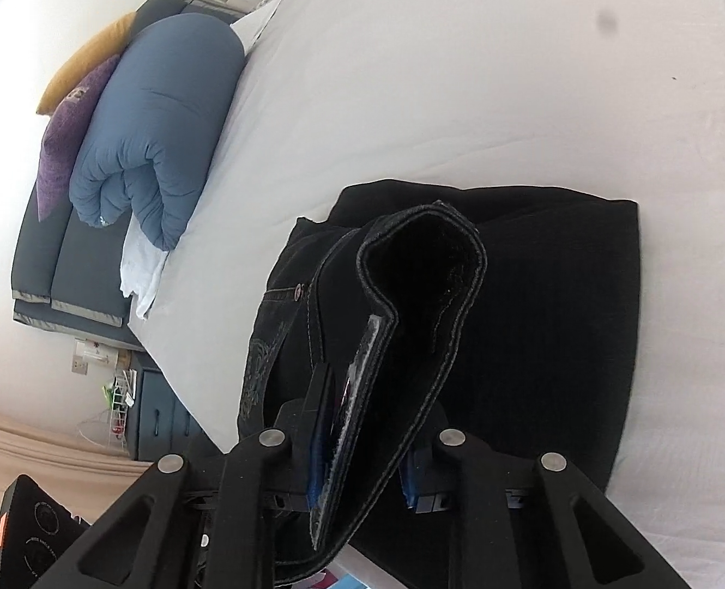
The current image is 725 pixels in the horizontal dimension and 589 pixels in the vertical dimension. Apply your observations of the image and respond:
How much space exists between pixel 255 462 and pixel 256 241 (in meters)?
0.49

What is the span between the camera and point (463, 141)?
0.26 metres

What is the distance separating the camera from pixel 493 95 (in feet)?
0.81

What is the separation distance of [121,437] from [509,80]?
89.44 inches

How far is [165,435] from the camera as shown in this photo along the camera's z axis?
4.940 feet

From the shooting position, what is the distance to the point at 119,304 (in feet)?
4.84

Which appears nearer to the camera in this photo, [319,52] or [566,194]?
[566,194]

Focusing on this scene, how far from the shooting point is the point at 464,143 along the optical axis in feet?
0.86

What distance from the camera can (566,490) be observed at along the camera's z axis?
5.6cm

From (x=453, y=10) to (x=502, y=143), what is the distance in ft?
0.79

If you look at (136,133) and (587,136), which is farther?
(136,133)

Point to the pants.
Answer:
[533,328]

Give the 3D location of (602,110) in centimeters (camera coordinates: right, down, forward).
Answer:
(17.2, -13.1, 17.0)

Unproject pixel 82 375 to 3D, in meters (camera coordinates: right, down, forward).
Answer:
(-1.678, 0.488, 1.462)

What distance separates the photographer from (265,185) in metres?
0.54

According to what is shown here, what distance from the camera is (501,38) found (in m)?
0.24

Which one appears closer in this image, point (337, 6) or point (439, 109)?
point (439, 109)

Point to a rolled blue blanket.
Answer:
(151,126)

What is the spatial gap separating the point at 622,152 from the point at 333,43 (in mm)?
558

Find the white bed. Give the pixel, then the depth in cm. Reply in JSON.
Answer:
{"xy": [478, 72], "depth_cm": 26.0}
